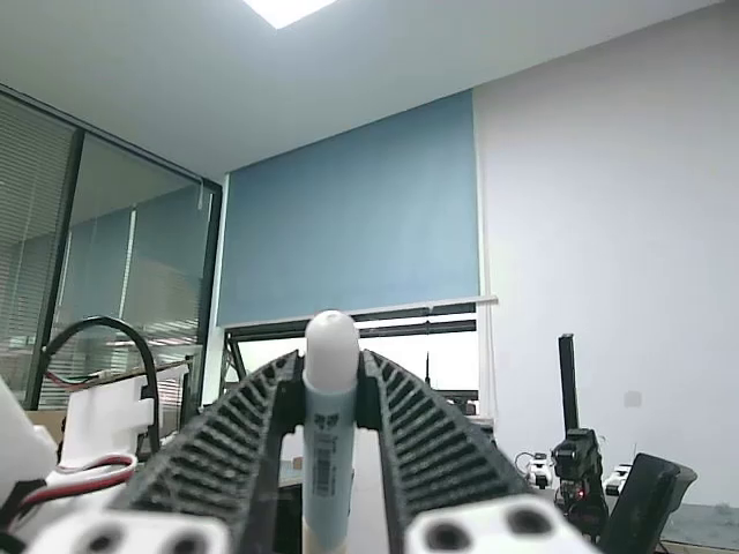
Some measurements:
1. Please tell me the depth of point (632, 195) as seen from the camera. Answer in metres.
1.96
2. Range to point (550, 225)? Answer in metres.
2.13
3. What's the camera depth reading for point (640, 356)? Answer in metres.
1.84
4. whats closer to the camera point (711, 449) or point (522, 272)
point (711, 449)
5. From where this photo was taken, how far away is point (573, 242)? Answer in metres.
2.06
